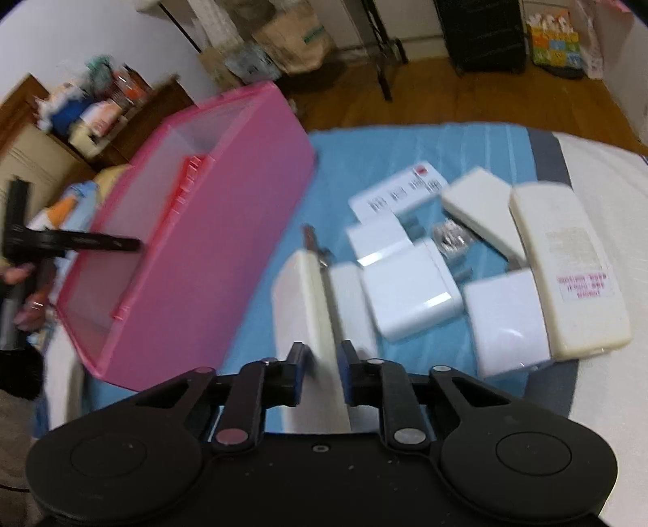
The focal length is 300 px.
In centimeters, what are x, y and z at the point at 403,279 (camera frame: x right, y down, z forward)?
(4.5, 0.0, 15.9)

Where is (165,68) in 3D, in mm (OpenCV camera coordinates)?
(-806, -1093, 1116)

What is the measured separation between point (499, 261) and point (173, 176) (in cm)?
40.5

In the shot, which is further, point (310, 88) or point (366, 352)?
point (310, 88)

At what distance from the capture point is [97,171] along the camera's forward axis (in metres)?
0.869

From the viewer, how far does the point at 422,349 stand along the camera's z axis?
0.175 m

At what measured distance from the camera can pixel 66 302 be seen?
0.876ft

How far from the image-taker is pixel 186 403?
2.62 inches

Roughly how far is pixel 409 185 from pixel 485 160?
0.077 metres

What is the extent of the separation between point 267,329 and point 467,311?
15.5 cm

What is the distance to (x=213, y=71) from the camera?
1.239 meters

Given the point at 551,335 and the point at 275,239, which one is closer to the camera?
the point at 551,335

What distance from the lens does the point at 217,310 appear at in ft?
0.775

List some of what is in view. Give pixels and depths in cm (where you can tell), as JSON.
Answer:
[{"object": "cream block", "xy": [301, 307]}, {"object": "box", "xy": [211, 243], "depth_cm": 22.0}, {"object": "blue cloth", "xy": [364, 161], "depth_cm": 28.9}, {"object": "cream remote", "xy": [571, 279], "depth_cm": 12.0}]

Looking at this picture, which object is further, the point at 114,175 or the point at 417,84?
the point at 417,84

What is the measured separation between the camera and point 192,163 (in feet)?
1.222

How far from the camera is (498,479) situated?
1.53 inches

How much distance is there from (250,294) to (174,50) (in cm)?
165.7
